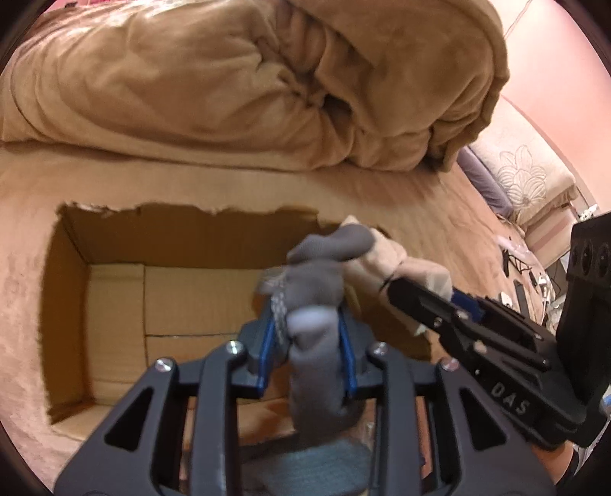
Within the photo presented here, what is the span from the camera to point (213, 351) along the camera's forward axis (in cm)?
7.3

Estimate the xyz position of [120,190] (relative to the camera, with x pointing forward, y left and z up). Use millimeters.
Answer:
(185, 192, 59)

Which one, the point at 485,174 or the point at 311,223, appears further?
the point at 485,174

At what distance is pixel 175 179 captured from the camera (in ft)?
0.73

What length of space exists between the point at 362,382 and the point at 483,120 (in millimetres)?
486

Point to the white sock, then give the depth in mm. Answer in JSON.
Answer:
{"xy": [386, 256], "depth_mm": 141}

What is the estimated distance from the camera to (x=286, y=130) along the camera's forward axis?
27.6 cm

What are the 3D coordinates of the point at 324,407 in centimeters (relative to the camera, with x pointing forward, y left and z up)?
(9.0, -0.9, -7.4)

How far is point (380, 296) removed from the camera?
0.14 m

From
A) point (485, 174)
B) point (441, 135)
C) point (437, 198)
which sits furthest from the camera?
point (485, 174)

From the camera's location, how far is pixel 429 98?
0.690 feet

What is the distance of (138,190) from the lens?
0.641 feet

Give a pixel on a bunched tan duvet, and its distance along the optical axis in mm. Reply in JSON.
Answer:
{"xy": [267, 84], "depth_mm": 219}

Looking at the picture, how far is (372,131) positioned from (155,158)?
296 mm

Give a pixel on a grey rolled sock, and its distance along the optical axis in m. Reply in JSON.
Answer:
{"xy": [317, 290], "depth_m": 0.092}

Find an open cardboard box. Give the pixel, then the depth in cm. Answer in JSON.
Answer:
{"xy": [115, 298], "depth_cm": 12.7}

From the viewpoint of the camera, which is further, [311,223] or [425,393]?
[311,223]

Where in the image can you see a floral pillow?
(527,179)

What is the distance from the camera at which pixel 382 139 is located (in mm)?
355

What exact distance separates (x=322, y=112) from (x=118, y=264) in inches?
12.50

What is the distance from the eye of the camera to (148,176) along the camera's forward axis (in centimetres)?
21.0

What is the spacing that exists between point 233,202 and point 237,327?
13.5 centimetres
